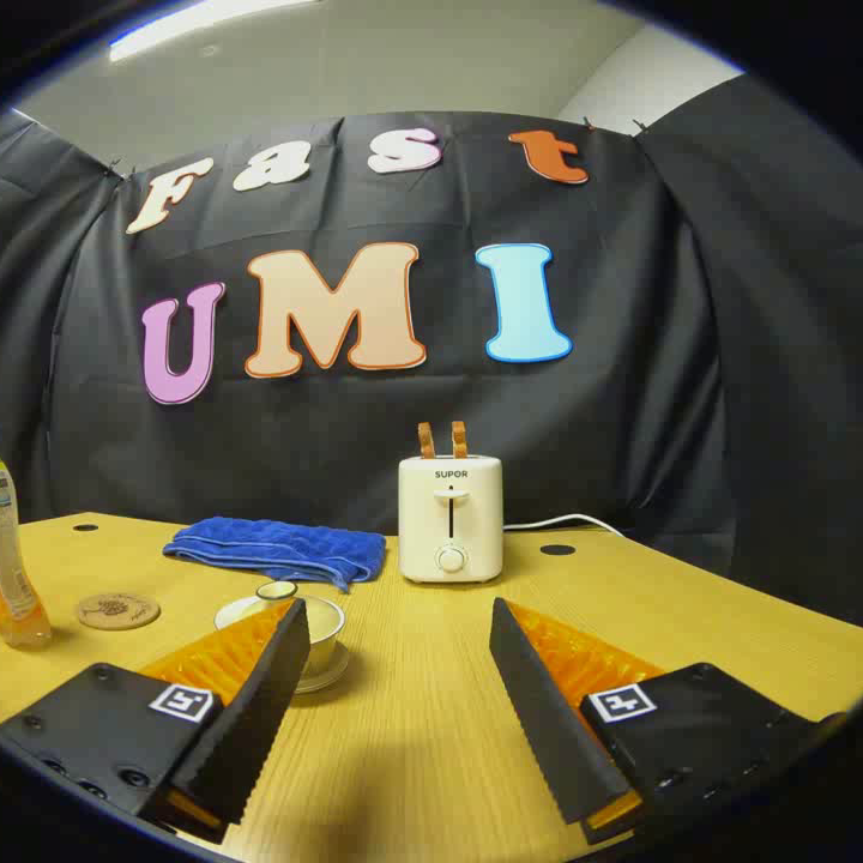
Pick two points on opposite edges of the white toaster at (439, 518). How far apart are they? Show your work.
Real span ≈ 13.0 cm
Edges: (398, 518), (502, 518)
Span in pixels = 502 − 398 = 104 px
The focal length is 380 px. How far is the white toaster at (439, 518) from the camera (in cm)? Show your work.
Depth = focal length × real span ÷ span in pixels = 380 × 13.0 ÷ 104 = 47.5 cm
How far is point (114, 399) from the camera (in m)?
0.82
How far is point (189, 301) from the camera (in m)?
0.81
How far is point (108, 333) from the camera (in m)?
0.82
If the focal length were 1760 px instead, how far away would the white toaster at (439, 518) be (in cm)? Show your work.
Depth = focal length × real span ÷ span in pixels = 1760 × 13.0 ÷ 104 = 220.0 cm
